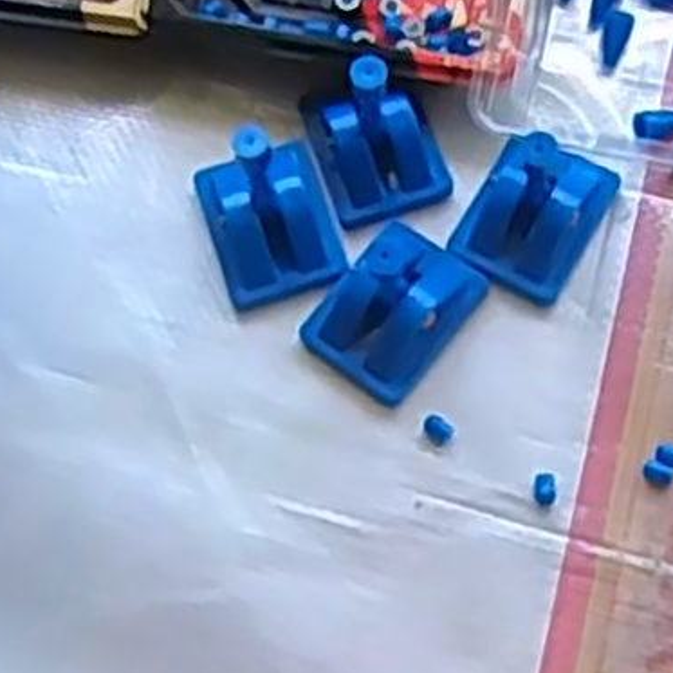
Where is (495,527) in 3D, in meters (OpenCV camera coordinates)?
(0.041, 0.049, 0.357)

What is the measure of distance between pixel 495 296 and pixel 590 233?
0.109 ft

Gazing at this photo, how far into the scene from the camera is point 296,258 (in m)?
0.382

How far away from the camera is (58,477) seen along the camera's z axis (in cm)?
37.0

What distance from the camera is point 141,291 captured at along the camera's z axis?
1.275ft

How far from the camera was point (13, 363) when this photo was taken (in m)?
0.383

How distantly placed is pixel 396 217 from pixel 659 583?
0.405 feet

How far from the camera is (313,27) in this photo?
41.1 centimetres

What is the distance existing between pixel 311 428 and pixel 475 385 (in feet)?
0.149

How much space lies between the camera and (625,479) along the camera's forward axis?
1.174 ft

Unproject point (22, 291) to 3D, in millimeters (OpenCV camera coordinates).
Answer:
(-89, -13, 393)

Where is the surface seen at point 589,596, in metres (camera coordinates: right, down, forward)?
(0.063, 0.065, 0.349)

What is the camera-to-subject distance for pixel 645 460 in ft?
1.176

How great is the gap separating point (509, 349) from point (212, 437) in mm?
84

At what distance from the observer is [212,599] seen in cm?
35.4

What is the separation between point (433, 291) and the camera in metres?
0.369

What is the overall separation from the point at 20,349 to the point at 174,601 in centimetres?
8.4

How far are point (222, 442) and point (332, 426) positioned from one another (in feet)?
0.097
